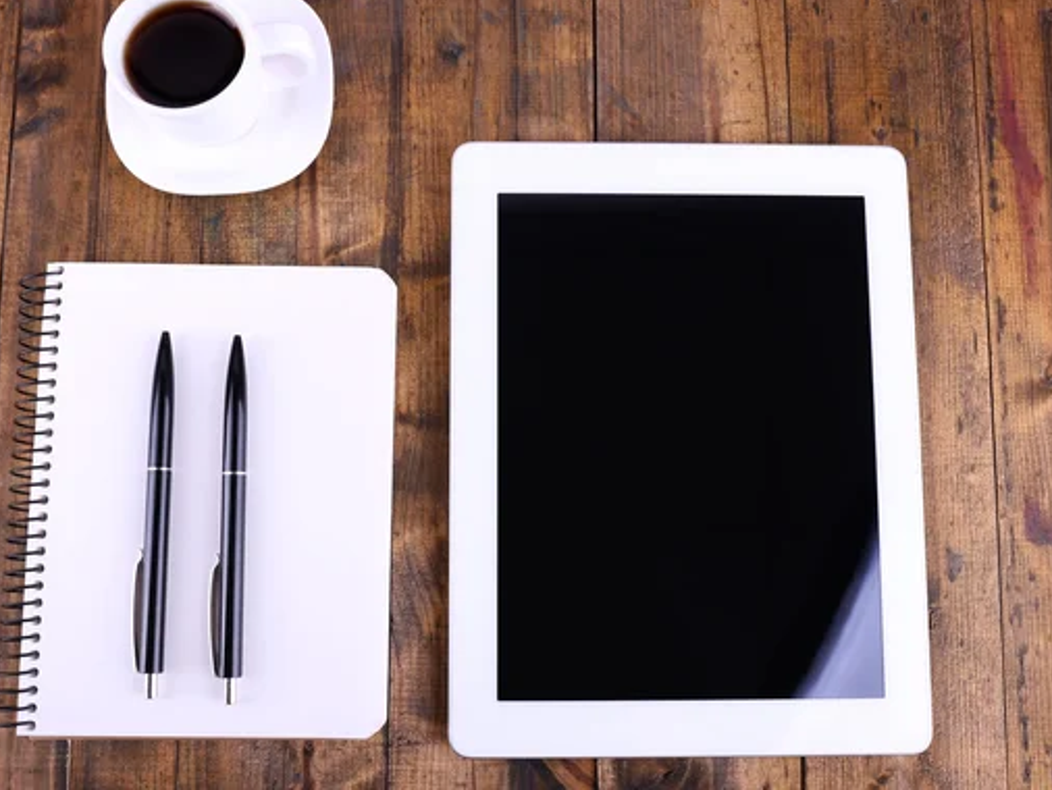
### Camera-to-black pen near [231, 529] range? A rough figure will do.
24 inches

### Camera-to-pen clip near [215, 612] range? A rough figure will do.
24 inches

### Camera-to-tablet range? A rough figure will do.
24 inches

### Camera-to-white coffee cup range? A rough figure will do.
23 inches

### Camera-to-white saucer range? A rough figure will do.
24 inches

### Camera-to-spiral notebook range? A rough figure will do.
24 inches

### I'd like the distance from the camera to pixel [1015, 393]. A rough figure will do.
25 inches

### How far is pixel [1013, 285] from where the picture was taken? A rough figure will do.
26 inches

